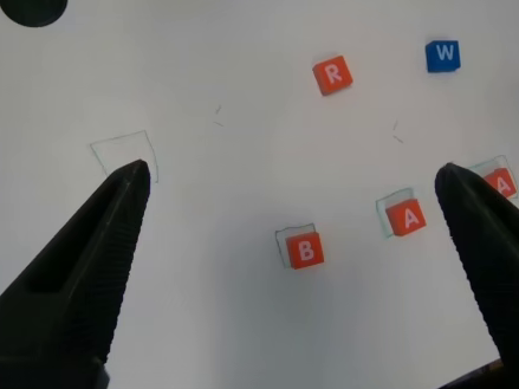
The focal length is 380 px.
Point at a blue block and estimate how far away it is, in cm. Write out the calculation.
Pixel: (441, 51)
Edges: (427, 57), (459, 57)
Size in the image = 459 − 427 = 32 px
Physical size ≈ 3.3 cm
Distance = focal length × physical size ÷ size in the image = 380 × 3.3 ÷ 32 = 39.2 cm
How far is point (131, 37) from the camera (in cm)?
35.7
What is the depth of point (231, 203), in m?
0.365
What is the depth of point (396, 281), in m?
0.390
